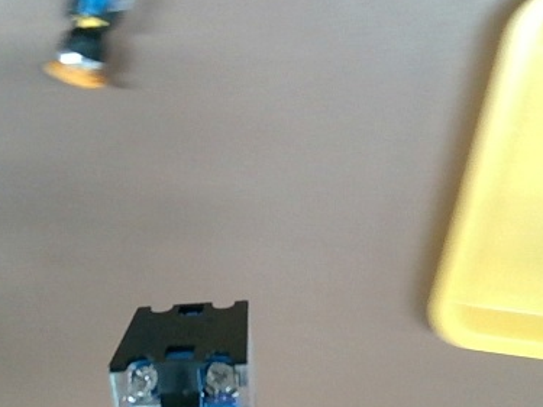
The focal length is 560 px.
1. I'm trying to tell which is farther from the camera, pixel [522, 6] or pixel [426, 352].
pixel [426, 352]
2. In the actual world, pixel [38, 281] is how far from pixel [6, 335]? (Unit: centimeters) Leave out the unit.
6.5
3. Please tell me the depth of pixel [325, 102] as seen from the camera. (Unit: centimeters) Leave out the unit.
40.7
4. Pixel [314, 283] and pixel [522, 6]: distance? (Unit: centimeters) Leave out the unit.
24.3
